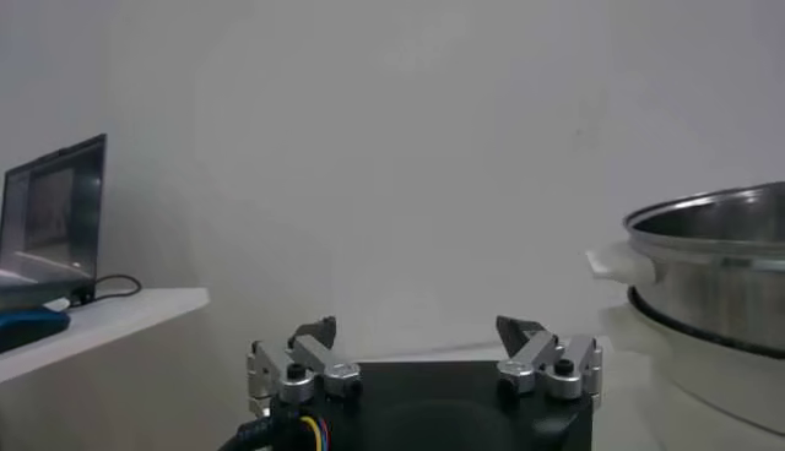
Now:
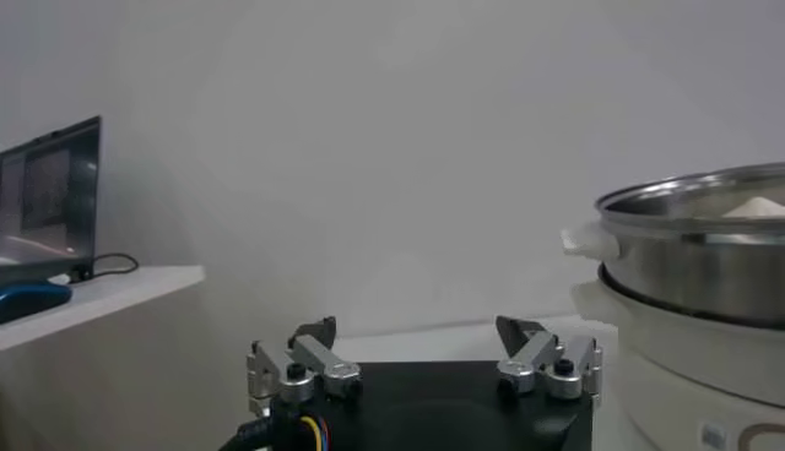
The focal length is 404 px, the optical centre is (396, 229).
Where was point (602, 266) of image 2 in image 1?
[632, 289]
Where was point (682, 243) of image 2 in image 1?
[724, 268]
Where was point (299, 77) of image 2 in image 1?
[307, 93]
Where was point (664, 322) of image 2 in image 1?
[708, 354]
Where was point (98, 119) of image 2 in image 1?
[103, 137]
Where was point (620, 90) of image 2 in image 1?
[637, 103]
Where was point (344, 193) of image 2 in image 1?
[352, 210]
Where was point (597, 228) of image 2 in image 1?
[628, 249]
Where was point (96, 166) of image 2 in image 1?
[100, 184]
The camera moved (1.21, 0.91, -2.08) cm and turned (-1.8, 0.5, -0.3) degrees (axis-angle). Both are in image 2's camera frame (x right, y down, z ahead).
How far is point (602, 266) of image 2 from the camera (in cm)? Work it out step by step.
Match in image 1: (632, 289)
Lens distortion: small
Corrected for the turn = (632, 289) rotated by (1.8, -0.5, 0.3) degrees = (626, 277)
Parallax in x = 626 − 602 = 24 px
Pixels from centre = 626 − 396 = 230 px
Depth = (focal length × move right − pixels from centre × move ahead) ÷ parallax = (404 × 1.21 − 230 × (-2.08)) ÷ 24 = (488.84 − (-478.4)) ÷ 24 = 967.24 ÷ 24 = 40.3 cm
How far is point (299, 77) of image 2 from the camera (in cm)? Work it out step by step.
Match in image 1: (307, 93)
Lens distortion: small
Corrected for the turn = (307, 93) rotated by (1.8, -0.5, 0.3) degrees = (303, 78)
Parallax in x = 303 − 299 = 4 px, too small to triangulate
Depth by eye ≈ 71.3 cm
